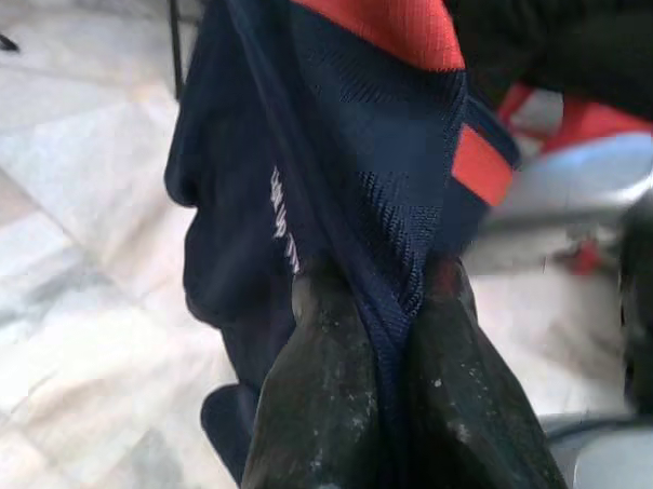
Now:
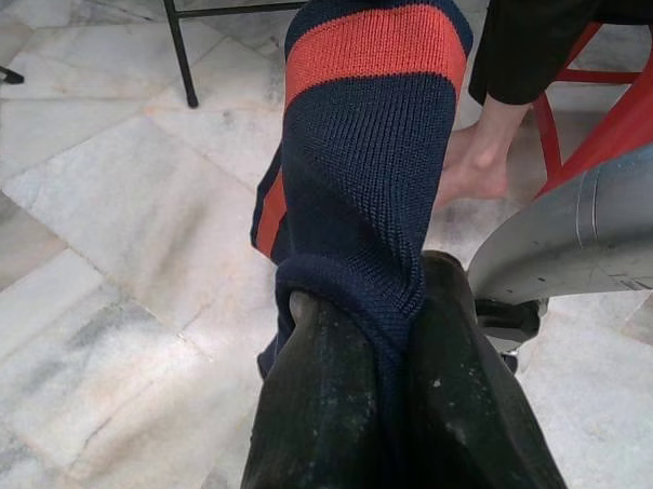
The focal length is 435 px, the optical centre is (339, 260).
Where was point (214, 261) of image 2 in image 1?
[179, 241]
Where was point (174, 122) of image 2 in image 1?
[160, 112]
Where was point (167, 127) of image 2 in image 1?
[152, 116]
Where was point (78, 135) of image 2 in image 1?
[65, 109]
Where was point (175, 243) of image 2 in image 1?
[145, 220]
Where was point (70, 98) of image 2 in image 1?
[63, 75]
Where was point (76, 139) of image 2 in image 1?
[62, 112]
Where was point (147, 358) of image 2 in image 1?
[103, 320]
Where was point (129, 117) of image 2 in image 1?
[117, 100]
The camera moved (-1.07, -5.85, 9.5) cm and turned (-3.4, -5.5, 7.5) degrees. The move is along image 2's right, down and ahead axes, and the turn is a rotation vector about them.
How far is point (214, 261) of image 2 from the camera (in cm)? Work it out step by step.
Match in image 1: (179, 241)
Lens distortion: small
Corrected for the turn = (179, 241) rotated by (3.4, 5.5, -7.5) degrees = (222, 234)
Shift in y = 234 − 261 = -27 px
Pixels from centre = 234 − 260 = -26 px
Depth = (focal length × move down − pixels from centre × move ahead) ÷ shift = (435 × (-5.85) − (-26) × 9.5) ÷ (-27) = (-2544.75 − (-247)) ÷ (-27) = -2297.75 ÷ (-27) = 85.1 cm
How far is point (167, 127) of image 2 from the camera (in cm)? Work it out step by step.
Match in image 1: (152, 116)
Lens distortion: small
Corrected for the turn = (152, 116) rotated by (3.4, 5.5, -7.5) degrees = (178, 116)
Shift in x = 178 − 167 = 11 px
Pixels from centre = 178 − 339 = -161 px
Depth = (focal length × move right − pixels from centre × move ahead) ÷ shift = (435 × (-1.07) − (-161) × 9.5) ÷ 11 = (-465.45 − (-1529.5)) ÷ 11 = 1064.05 ÷ 11 = 96.7 cm
